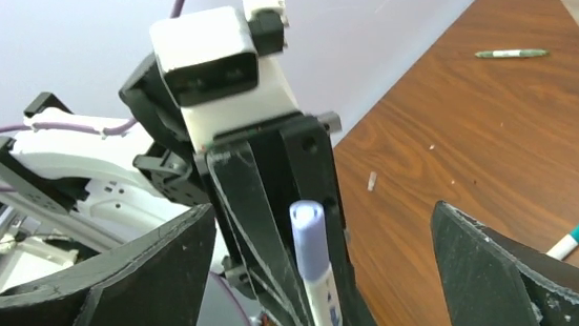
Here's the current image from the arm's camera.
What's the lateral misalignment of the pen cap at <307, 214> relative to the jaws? 5 millimeters left
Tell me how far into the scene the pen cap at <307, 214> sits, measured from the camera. ~146 millimeters
